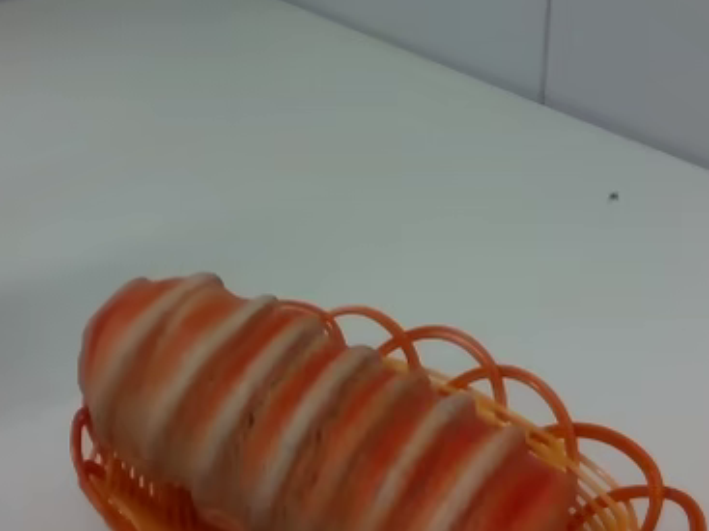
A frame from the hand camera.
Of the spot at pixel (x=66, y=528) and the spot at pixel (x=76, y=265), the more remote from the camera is the spot at pixel (x=76, y=265).
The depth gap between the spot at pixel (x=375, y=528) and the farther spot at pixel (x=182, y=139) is 14 inches.
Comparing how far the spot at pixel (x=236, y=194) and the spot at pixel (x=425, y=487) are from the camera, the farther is the spot at pixel (x=236, y=194).
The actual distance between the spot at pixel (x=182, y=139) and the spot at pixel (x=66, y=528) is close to 12 inches.
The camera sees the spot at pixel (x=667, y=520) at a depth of 14 inches.
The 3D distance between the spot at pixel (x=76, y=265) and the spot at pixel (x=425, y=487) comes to 11 inches.
